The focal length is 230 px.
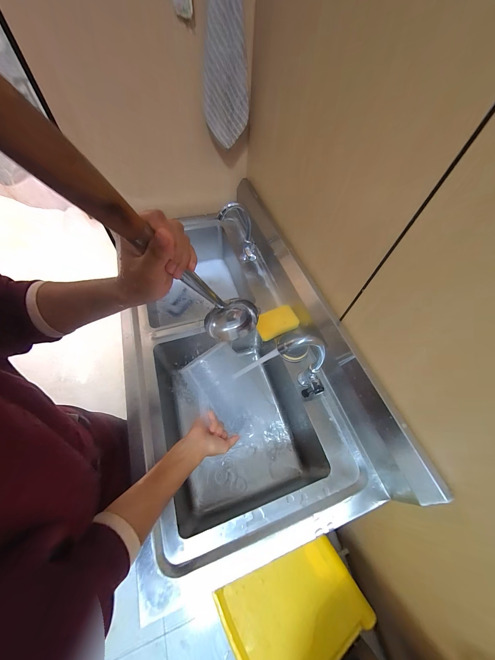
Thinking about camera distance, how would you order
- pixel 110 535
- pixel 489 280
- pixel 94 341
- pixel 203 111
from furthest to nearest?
pixel 94 341
pixel 203 111
pixel 489 280
pixel 110 535

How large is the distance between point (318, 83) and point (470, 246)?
61.5 centimetres

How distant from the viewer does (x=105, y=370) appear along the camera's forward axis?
1.31m

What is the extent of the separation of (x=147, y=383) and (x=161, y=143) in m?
0.81

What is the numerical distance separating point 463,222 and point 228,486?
0.70 meters

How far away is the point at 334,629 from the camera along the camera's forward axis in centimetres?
54.2

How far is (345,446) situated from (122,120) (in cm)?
121.8

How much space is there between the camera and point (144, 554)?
1.222 feet

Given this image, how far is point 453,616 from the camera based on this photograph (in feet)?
1.37

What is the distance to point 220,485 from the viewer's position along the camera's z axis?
0.59m

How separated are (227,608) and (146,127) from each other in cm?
142.8

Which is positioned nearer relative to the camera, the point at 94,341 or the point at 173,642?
the point at 173,642

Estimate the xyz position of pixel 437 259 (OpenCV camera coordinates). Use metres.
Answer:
(0.293, -0.108, 0.350)

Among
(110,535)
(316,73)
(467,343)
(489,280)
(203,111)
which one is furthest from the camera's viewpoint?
(203,111)

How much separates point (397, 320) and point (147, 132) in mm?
984

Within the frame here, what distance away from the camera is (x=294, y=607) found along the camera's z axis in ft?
1.83

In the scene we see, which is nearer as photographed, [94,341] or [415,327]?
[415,327]

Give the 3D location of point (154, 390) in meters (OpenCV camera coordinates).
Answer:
(-0.212, 0.139, 0.520)

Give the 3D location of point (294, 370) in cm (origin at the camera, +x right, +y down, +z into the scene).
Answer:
(11.8, 10.1, 57.3)

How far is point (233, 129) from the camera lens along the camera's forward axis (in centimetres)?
64.9

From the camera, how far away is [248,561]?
0.38 m

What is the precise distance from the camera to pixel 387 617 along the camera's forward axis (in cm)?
60.6
